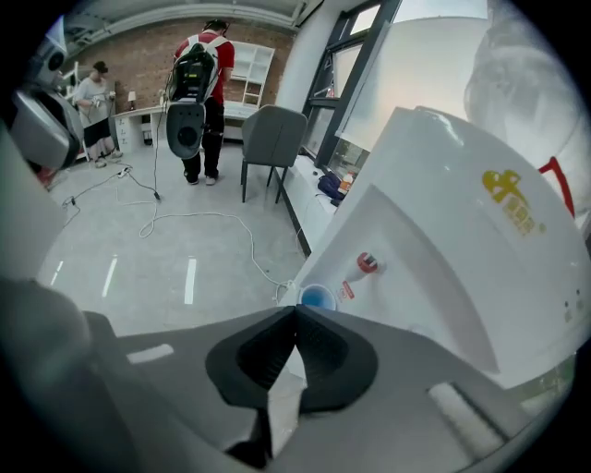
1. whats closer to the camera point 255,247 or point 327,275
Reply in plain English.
Measured from the camera, the closer of point 255,247 and point 327,275 is point 327,275.
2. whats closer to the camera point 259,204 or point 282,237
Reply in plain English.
Measured from the camera, the closer of point 259,204 and point 282,237 is point 282,237.
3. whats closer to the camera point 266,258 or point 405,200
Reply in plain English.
Measured from the camera, the closer of point 266,258 and point 405,200 is point 405,200.
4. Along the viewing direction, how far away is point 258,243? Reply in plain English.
From where the picture was taken, point 258,243 is about 0.961 meters away.
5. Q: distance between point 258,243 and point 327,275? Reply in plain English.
Taking depth into account, point 258,243 and point 327,275 are 0.769 meters apart.
